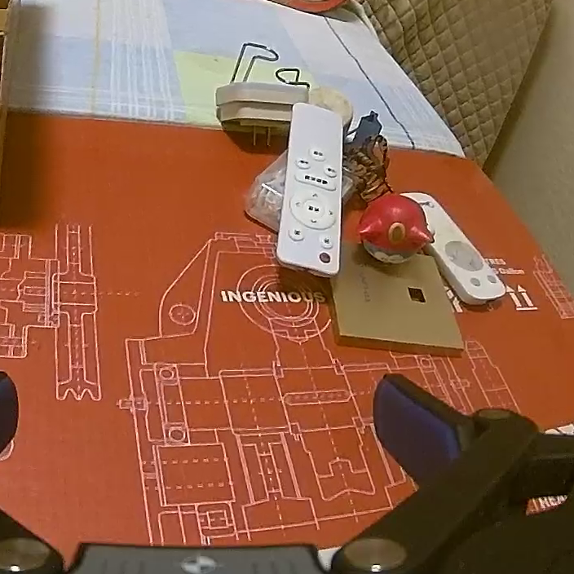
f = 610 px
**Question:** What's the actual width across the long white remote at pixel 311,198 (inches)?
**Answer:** 1.5 inches

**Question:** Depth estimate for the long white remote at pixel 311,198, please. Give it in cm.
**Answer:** 38.4 centimetres

